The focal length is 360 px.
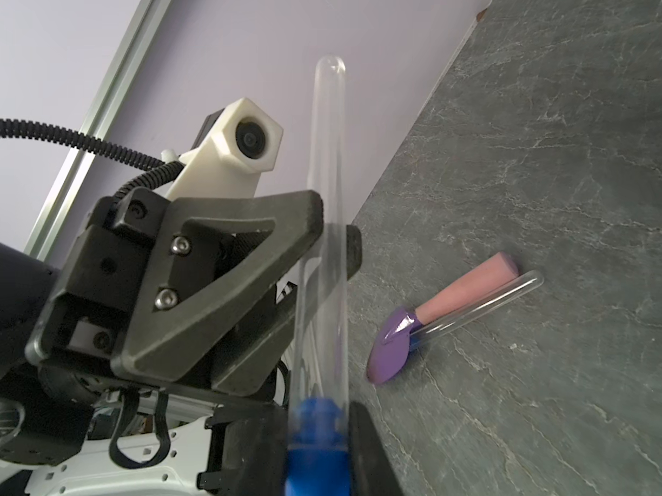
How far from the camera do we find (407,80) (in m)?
0.566

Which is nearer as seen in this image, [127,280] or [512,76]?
[127,280]

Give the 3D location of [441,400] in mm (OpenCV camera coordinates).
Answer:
(103, 133, 361)

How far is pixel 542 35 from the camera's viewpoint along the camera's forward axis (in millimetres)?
423

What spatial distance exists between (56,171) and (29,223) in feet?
0.270

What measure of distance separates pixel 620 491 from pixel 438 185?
31.4cm

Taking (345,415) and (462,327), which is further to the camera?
(462,327)

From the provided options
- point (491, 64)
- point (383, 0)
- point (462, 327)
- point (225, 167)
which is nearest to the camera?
point (225, 167)

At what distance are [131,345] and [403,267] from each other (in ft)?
1.245

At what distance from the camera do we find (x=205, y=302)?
119 mm

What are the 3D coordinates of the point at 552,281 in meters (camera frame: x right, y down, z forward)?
(0.186, 0.025, 0.320)

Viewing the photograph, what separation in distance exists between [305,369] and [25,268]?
0.532 ft

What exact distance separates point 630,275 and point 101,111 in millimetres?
567

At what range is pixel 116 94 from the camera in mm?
435

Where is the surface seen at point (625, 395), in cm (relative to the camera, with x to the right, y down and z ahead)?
(19.4, 9.0, 25.8)

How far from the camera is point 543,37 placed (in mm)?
420

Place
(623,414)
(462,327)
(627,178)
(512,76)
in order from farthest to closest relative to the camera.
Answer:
1. (512,76)
2. (462,327)
3. (627,178)
4. (623,414)

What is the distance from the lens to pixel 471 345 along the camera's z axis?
35.6 cm

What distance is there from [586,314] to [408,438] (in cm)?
19.2

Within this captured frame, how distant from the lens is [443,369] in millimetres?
370

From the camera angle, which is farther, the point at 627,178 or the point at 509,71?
the point at 509,71

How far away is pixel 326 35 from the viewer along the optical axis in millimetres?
502

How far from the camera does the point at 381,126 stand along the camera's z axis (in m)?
0.583
